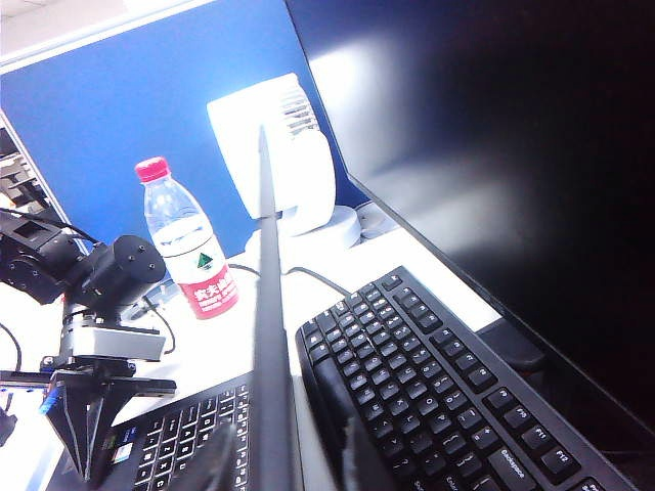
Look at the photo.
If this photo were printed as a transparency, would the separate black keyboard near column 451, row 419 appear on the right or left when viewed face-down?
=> left
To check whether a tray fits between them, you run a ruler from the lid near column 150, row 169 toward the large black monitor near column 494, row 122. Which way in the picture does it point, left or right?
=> right
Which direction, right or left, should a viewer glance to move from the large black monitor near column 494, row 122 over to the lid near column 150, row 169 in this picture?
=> left
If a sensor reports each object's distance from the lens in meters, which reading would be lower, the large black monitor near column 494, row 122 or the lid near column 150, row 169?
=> the large black monitor
